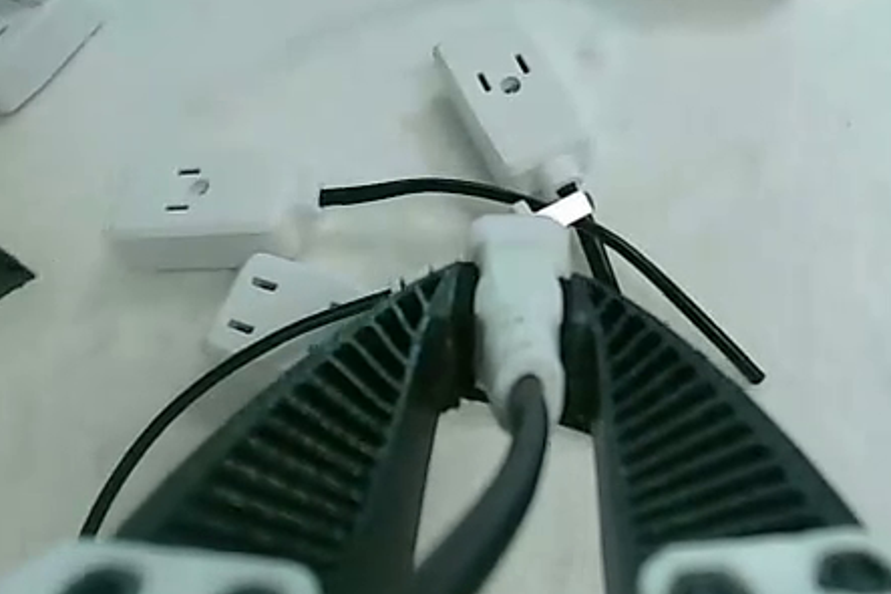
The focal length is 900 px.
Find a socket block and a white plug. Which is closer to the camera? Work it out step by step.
Socket block: at (505, 85), depth ≈ 25.5 cm
White plug: at (519, 248), depth ≈ 14.3 cm
Comparison: 14.3 < 25.5
Closer to the camera: white plug
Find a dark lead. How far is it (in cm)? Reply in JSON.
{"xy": [690, 307], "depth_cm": 22.8}
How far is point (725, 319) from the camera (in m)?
0.232
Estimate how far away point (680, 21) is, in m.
0.289
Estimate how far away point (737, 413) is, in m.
0.101
